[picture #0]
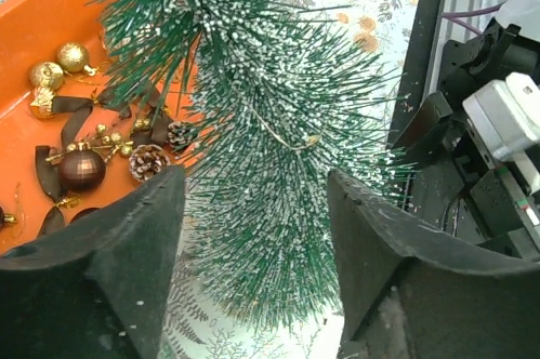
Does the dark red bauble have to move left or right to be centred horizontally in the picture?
Right.
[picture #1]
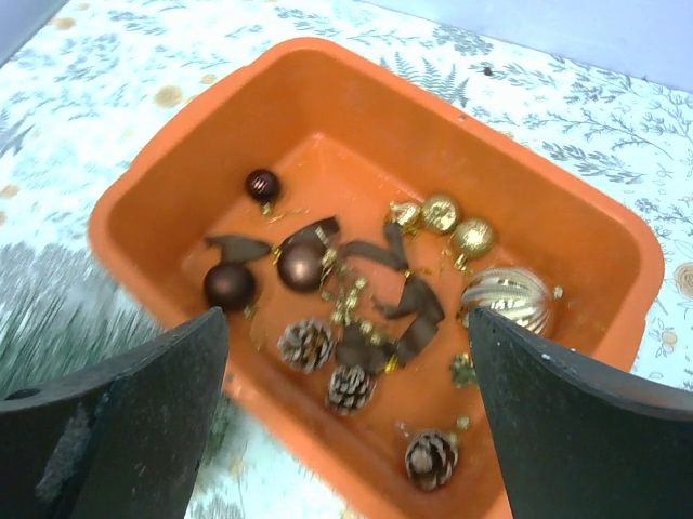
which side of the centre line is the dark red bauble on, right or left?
Left.
